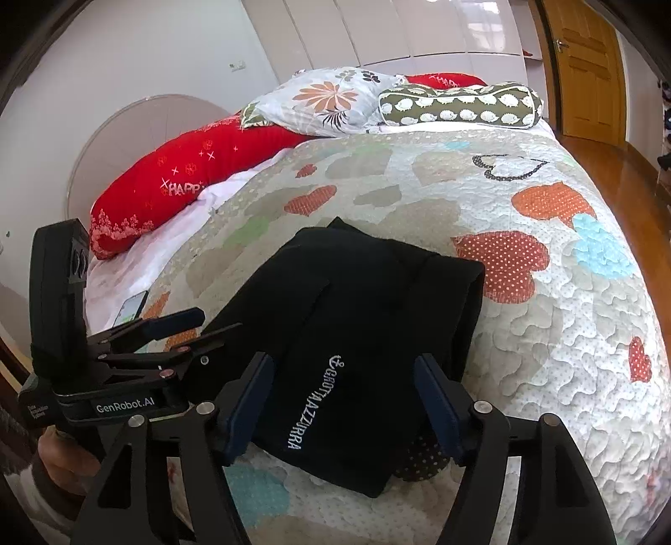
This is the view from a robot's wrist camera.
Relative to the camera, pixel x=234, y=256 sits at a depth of 35.5 centimeters.
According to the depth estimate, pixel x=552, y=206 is 20.4 centimeters from the camera.
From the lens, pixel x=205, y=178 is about 68.1 centimeters away.
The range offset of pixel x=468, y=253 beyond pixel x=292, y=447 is 8.2 centimeters.
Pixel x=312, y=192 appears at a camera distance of 41.7 centimeters.
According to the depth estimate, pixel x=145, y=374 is 8.6 centimeters from the camera.
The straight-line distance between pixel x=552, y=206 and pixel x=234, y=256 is 42.0 centimeters.
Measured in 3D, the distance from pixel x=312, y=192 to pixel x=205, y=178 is 50.3 centimeters.
